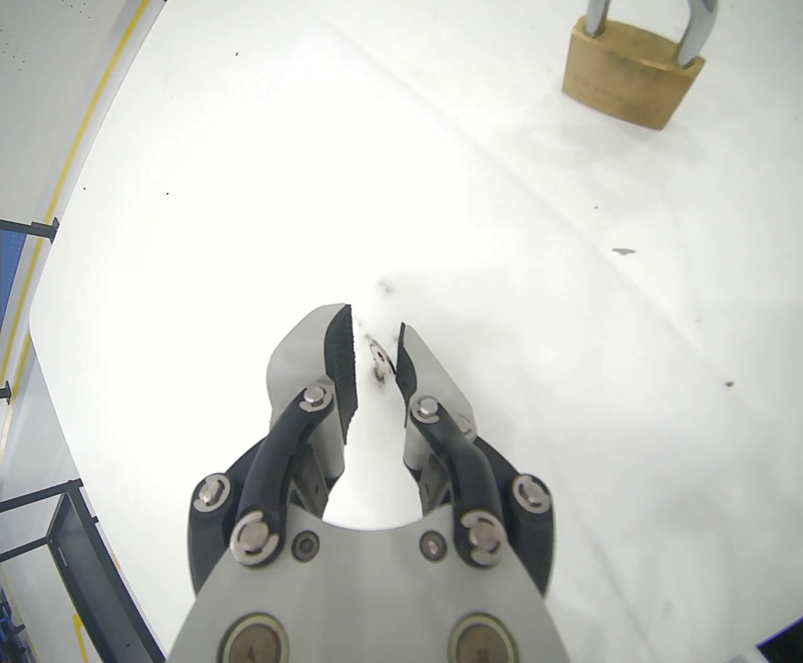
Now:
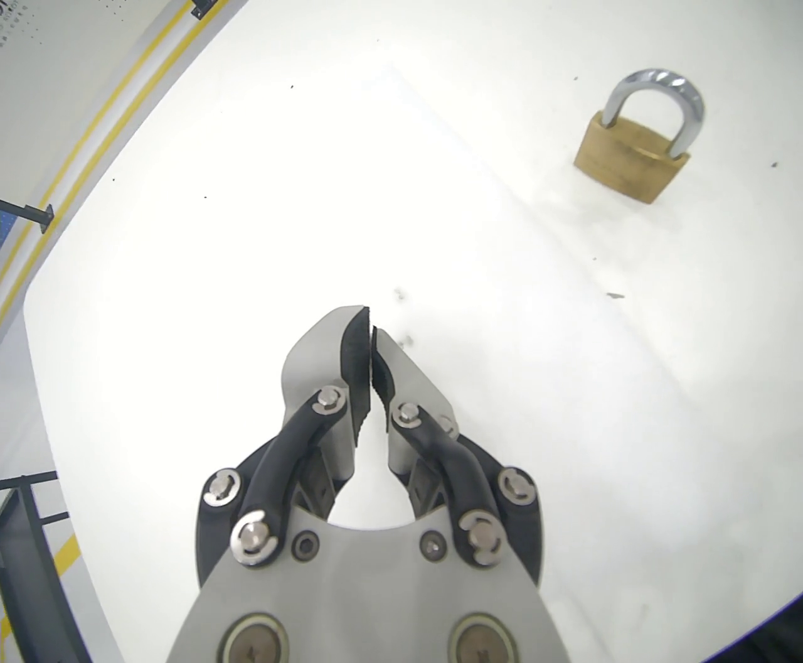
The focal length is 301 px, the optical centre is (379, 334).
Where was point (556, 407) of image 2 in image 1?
[555, 390]
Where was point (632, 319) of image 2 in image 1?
[644, 278]
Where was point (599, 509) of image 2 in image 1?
[610, 502]
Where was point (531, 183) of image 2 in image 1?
[512, 122]
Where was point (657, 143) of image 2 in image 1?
[661, 48]
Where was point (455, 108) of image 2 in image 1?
[415, 44]
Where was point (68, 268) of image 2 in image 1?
[59, 283]
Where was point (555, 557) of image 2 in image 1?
[562, 555]
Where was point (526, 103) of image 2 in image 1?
[499, 24]
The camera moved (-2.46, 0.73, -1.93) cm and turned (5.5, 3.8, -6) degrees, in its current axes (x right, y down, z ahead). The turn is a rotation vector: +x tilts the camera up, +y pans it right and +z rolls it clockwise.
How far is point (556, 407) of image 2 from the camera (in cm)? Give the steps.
Same point in image 1: (555, 390)
Lens distortion: small
Without the rotation = (555, 390) rotated by (-5.5, -3.8, 6) degrees = (525, 435)
Disparity in x = 525 - 556 = -31 px
Pixels from centre = 525 - 379 = 146 px
Depth = (focal length * move right - pixels from centre * move ahead) / disparity = (301 * (-2.46) - 146 * (-1.93)) / (-31) = (-740.46 - (-281.78)) / (-31) = -458.68 / (-31) = 14.8 cm
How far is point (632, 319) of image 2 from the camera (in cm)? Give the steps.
Same point in image 1: (644, 278)
Lens distortion: too large to triangulate
Depth ≈ 14.2 cm
